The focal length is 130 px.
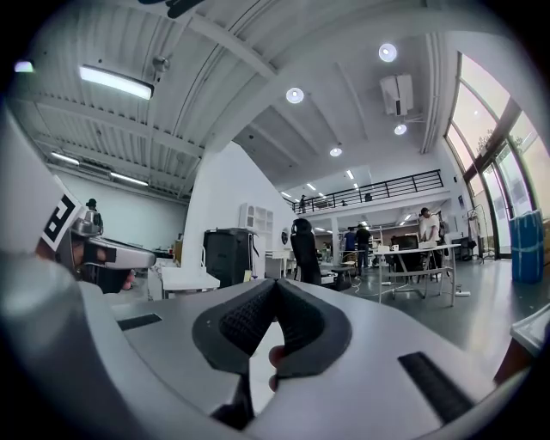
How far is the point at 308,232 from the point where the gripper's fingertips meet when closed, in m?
1.192

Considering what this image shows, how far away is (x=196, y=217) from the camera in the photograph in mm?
1693

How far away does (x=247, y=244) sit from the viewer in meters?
1.709

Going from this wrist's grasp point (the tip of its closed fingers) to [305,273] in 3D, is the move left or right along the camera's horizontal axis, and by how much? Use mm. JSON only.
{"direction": "right", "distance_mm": 302}

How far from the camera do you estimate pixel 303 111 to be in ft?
15.138

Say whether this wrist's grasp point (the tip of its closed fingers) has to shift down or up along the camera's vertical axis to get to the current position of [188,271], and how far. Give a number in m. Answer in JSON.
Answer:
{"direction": "down", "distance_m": 0.603}

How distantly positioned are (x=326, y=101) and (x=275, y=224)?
17.067ft

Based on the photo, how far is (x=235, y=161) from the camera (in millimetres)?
3422

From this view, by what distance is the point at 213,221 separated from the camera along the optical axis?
2635 millimetres

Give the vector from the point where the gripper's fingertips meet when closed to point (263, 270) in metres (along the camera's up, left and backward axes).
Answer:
(-1.203, 0.297, -2.728)

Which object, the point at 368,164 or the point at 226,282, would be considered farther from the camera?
the point at 368,164

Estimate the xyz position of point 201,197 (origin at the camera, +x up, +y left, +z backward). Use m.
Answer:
(0.274, 1.123, -1.775)

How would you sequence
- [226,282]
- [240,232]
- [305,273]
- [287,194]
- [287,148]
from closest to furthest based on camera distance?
[305,273]
[226,282]
[240,232]
[287,148]
[287,194]

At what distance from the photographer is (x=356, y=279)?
2.884 meters

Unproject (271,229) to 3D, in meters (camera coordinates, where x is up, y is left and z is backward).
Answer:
(-0.399, 0.164, -3.816)

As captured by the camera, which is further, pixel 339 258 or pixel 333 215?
pixel 333 215

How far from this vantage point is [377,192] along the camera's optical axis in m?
5.343

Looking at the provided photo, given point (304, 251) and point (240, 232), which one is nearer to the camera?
point (304, 251)

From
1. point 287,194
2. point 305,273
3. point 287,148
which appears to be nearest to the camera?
point 305,273

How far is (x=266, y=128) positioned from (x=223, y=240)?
5995 mm

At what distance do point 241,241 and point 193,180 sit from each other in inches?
95.75

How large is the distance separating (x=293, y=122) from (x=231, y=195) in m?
4.603

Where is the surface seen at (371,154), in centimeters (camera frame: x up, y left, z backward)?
(301.1, -466.2, -519.6)

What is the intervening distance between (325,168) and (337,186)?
211.0cm

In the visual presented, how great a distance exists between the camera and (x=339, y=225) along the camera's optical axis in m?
6.709

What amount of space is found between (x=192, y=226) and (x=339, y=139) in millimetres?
7183

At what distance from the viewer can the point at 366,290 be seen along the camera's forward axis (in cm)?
195.8
